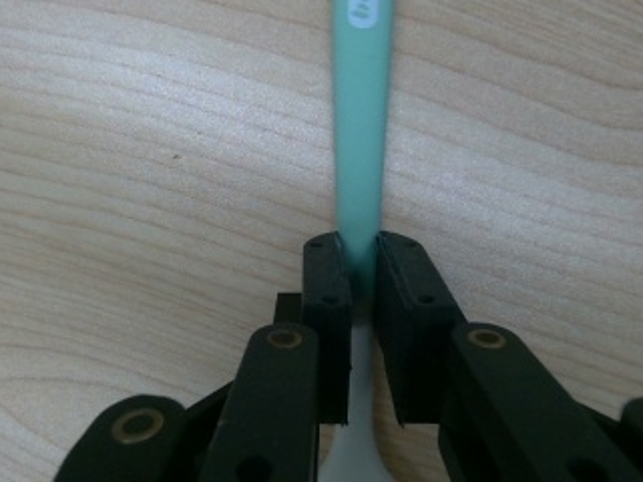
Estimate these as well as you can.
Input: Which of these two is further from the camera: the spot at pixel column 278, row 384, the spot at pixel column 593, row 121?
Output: the spot at pixel column 593, row 121
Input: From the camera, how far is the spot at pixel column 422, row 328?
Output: 7.4 cm
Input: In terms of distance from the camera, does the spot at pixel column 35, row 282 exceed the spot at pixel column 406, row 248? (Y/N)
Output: Y
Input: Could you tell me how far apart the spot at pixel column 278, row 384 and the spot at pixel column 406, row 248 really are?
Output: 4.4 cm
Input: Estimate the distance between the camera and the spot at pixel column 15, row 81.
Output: 11.3 cm
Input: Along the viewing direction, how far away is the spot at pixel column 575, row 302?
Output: 11.1 cm
